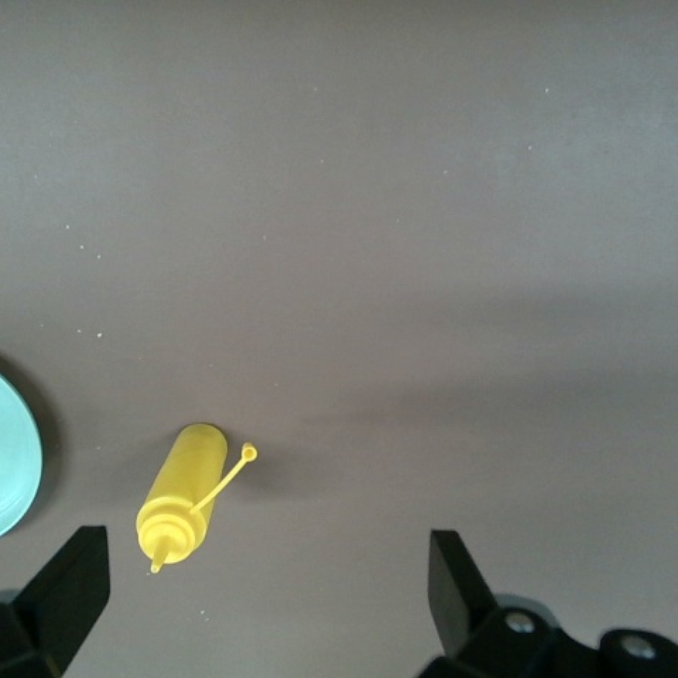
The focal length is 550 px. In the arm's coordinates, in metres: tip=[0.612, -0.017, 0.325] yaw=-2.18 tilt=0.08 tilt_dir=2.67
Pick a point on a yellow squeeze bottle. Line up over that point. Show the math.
Yellow squeeze bottle: at (175, 512)
Going straight down, the gripper lands at: (289, 336)
Offset right in the image: about -0.076 m
Offset up in the image: about -0.092 m
Image right, in the arm's axes = (cos(yaw), sin(yaw)) = (cos(-2.18), sin(-2.18)) = (-0.572, -0.820)
Image up, in the arm's axes = (-sin(yaw), cos(yaw)) = (0.820, -0.572)
Move = offset right * image right + offset up * image up = -0.076 * (-0.572, -0.820) + (-0.092) * (0.820, -0.572) = (-0.032, 0.115) m
Target = tip + move = (0.612, -0.017) + (-0.032, 0.115) = (0.580, 0.098) m
Distance to move = sqrt((-0.032)^2 + 0.115^2) = 0.119 m
Lined up already (within 0.02 m)? 0.119 >= 0.02, so no
